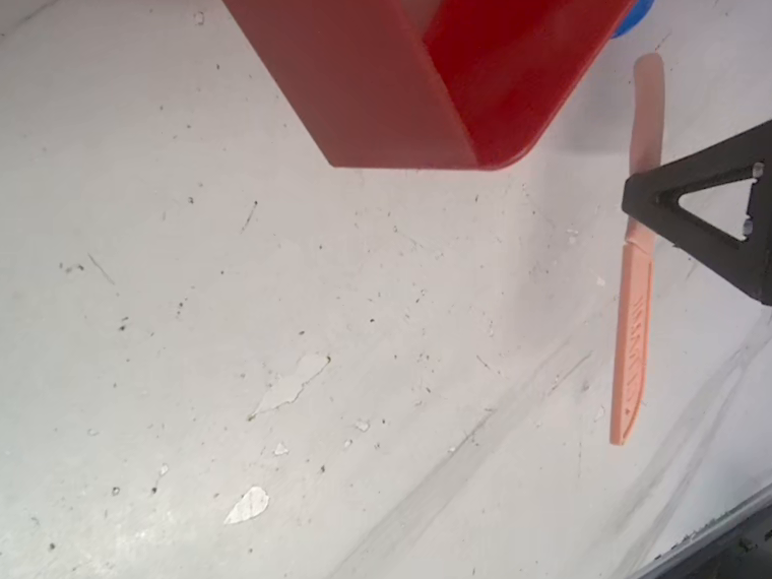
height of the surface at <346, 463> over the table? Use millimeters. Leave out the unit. 0
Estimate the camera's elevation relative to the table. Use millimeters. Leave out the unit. 237
